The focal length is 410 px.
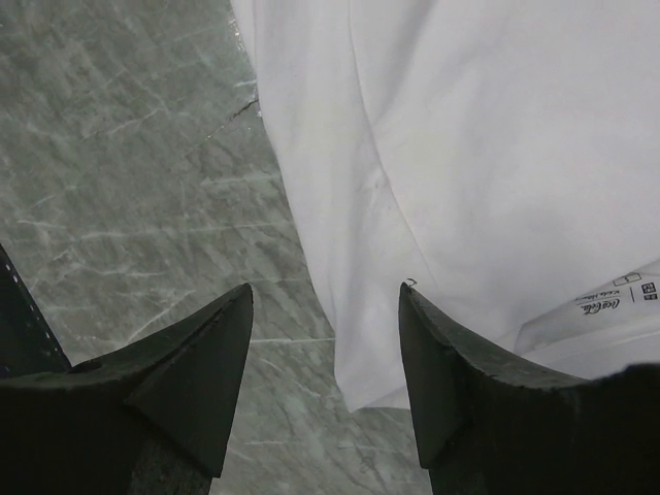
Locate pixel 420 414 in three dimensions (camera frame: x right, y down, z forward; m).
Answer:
(0.022, 0.045, 0.108)

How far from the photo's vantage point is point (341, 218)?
0.661ft

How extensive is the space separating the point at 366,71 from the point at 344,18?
29 millimetres

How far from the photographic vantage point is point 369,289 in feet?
0.70

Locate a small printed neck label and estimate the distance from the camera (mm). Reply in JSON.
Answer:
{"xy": [611, 303], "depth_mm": 198}

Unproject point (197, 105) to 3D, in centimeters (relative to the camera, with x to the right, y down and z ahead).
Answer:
(-8.5, -8.5, 24.5)

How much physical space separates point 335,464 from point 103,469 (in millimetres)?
238

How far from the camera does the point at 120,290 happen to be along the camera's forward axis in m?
0.29

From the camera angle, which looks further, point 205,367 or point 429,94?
point 429,94

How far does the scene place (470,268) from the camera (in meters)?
0.21

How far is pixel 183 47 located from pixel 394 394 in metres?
0.24

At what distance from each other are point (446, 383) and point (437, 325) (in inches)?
0.92

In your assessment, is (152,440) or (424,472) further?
(424,472)

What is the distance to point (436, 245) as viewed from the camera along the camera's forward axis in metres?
0.21

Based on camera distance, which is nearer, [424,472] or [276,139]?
[424,472]

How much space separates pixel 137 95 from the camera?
0.26m

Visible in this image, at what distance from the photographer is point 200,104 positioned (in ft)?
0.80

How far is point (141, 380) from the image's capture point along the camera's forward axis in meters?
0.07
